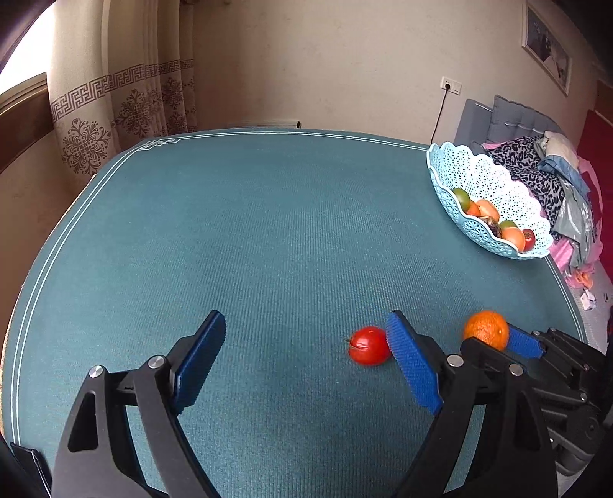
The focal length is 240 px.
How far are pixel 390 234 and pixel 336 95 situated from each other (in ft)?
4.10

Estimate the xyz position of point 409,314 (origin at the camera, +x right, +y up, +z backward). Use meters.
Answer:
(0.086, -0.052, -0.171)

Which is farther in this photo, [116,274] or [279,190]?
[279,190]

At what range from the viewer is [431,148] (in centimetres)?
26.5

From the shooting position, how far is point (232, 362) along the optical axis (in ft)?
0.45

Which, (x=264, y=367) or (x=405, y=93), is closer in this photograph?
(x=264, y=367)

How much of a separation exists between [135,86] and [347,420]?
2.491ft

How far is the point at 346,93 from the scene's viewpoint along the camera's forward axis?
1.12 m

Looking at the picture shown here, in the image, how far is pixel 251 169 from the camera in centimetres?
29.5

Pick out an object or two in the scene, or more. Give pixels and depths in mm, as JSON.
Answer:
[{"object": "teal table", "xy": [249, 230], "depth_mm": 217}]

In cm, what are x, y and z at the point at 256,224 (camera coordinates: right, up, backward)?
(-4.6, 2.5, -22.3)

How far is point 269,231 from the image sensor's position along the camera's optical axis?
21.9cm

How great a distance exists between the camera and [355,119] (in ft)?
4.08

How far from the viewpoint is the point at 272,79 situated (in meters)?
1.02

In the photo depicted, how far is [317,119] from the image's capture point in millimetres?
1228

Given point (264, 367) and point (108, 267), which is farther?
point (108, 267)

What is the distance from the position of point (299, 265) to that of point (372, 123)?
1.40 m

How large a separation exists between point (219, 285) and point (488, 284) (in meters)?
0.27
